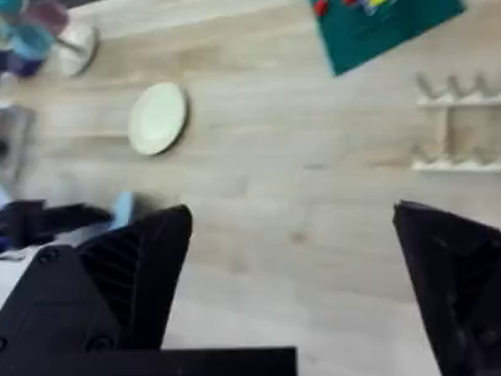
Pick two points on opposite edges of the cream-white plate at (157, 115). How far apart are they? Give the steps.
Real size ≈ 11.5 cm
Opposite edges: (140, 153), (174, 84)
Size in pixels = √((174 - 140)² + (153 - 84)²) = 77 px
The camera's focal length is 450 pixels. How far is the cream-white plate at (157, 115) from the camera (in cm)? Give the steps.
Distance from the camera = focal length × real size / size in pixels = 450 × 11.5 / 77 = 67.2 cm
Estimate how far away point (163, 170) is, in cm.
64.3
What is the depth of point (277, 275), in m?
0.510
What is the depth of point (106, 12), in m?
0.816
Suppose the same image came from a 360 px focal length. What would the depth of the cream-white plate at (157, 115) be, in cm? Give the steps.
Distance from the camera = focal length × real size / size in pixels = 360 × 11.5 / 77 = 53.8 cm
